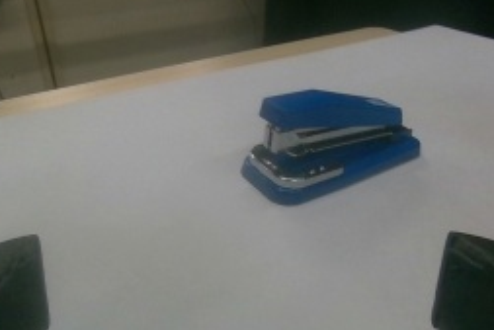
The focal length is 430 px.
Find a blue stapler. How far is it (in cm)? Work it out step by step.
Location: (336, 137)
Endpoints: (242, 166), (397, 107)
Size in the image = sqrt((397 - 242)**2 + (166 - 107)**2) = 166 px
Physical size ~ 11.6 cm
Depth = focal length * physical size / size in the image = 430 * 11.6 / 166 = 30.0 cm
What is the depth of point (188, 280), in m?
0.22
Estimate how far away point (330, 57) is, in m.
0.49
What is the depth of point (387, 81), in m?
0.43
